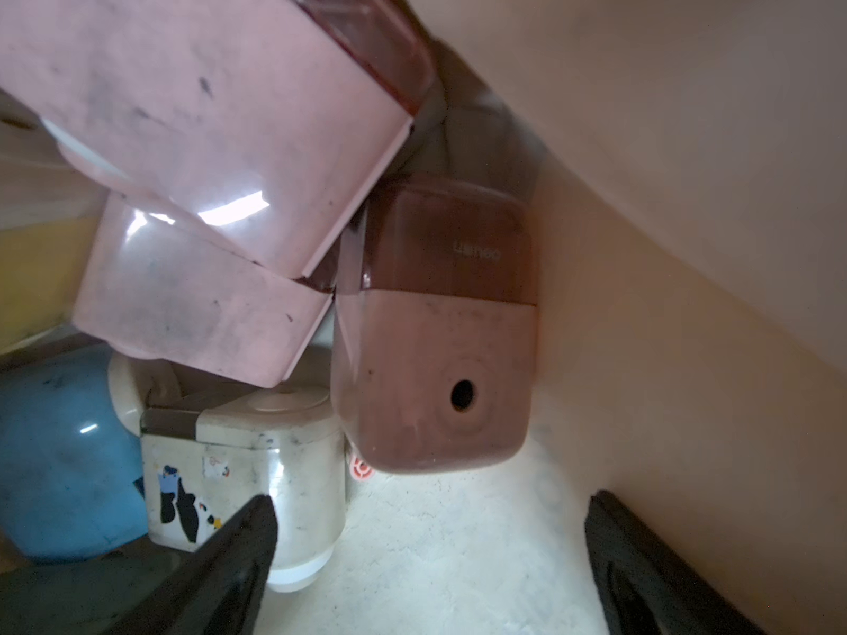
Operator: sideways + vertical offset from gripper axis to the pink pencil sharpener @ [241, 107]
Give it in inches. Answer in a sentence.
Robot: Aligning the claw with the pink pencil sharpener @ [241, 107] in the gripper frame takes 1.4in to the left and 3.5in up.
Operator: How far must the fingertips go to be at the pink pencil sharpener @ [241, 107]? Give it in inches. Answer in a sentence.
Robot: The pink pencil sharpener @ [241, 107] lies roughly 3.8in from the fingertips.
